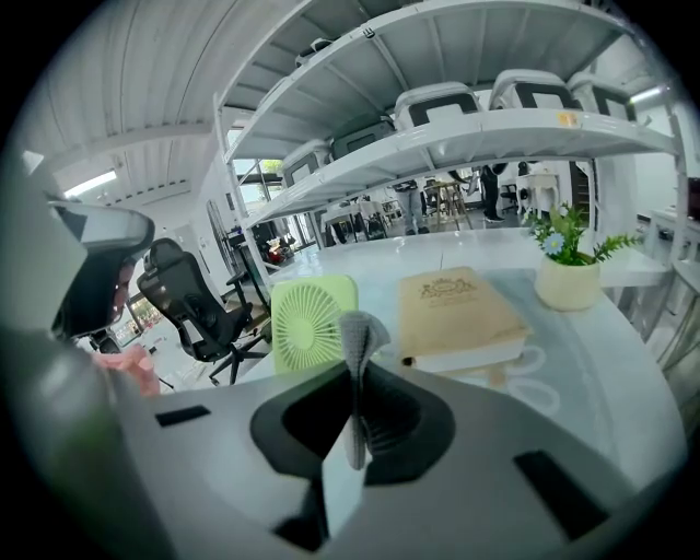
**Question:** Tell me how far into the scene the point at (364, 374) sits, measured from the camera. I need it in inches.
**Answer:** Maybe 3.5 inches.

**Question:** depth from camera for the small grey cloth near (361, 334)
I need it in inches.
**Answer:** That's 3.8 inches.

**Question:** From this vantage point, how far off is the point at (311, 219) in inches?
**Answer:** 52.6 inches.

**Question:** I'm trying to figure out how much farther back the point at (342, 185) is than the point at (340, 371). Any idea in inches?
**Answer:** Estimated 26.9 inches.

